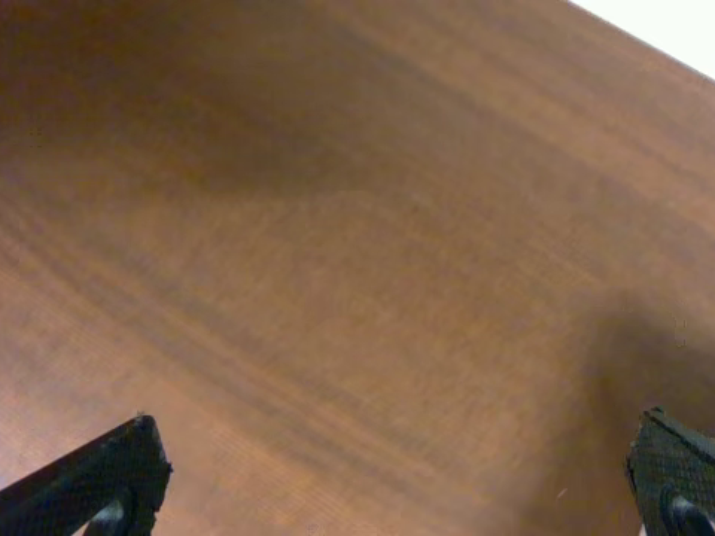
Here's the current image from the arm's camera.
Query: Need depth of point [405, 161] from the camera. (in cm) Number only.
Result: 34
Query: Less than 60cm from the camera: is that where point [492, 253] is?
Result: yep
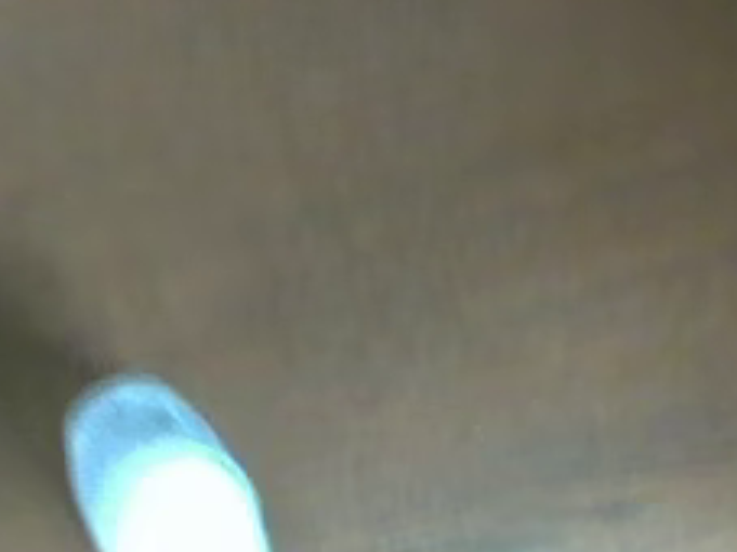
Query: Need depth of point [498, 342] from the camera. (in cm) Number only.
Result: 43
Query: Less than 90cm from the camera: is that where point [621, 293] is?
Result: yep
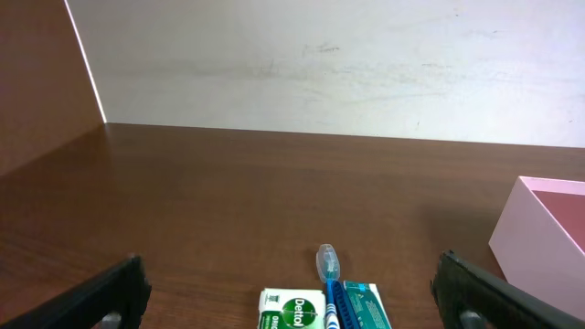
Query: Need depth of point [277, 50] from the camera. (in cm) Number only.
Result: 57
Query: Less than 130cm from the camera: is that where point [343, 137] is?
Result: yep
